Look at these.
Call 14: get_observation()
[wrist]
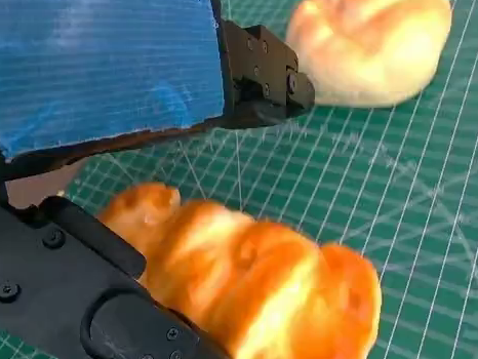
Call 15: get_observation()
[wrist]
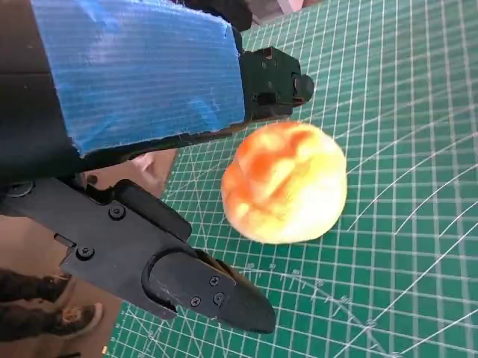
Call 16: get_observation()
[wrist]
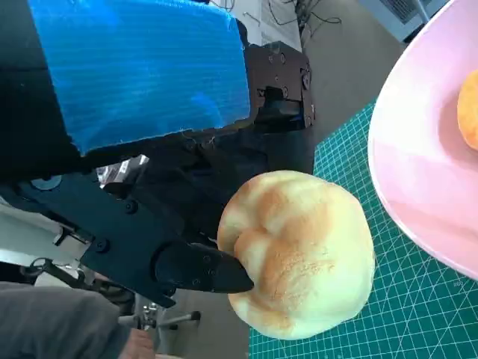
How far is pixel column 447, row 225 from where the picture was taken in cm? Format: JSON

{"answer_cm": 17.0}

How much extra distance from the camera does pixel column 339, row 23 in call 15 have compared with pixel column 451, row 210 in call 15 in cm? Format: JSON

{"answer_cm": 10.8}

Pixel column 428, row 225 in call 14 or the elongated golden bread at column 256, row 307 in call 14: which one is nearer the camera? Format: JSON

{"answer": "elongated golden bread at column 256, row 307 in call 14"}

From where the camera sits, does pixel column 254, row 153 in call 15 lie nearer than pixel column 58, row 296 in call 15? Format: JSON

{"answer": true}

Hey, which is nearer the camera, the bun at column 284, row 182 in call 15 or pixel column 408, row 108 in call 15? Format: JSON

{"answer": "bun at column 284, row 182 in call 15"}

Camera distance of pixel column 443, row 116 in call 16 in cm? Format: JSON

{"answer_cm": 21.0}

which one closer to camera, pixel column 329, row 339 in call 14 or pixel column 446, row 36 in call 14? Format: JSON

{"answer": "pixel column 329, row 339 in call 14"}

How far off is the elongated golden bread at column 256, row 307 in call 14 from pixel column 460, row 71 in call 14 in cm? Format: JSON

{"answer_cm": 15.3}

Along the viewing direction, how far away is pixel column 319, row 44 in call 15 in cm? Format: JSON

{"answer_cm": 25.7}

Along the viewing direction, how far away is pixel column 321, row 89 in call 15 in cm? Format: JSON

{"answer_cm": 23.1}

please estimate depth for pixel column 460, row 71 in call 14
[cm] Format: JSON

{"answer_cm": 19.7}

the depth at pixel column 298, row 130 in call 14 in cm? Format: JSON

{"answer_cm": 20.3}

